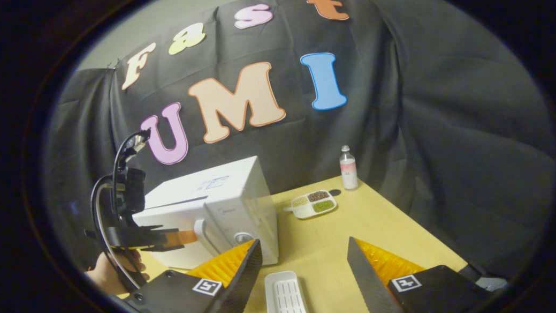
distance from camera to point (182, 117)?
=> 0.670m.
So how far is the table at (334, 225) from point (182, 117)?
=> Looks like 0.775m.
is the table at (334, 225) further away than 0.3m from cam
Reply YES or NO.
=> YES.
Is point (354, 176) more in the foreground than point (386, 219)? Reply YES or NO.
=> NO.
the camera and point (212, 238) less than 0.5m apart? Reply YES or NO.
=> YES.
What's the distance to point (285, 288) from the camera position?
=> Close to 0.262m.
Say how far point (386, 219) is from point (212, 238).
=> The distance is about 0.453m.
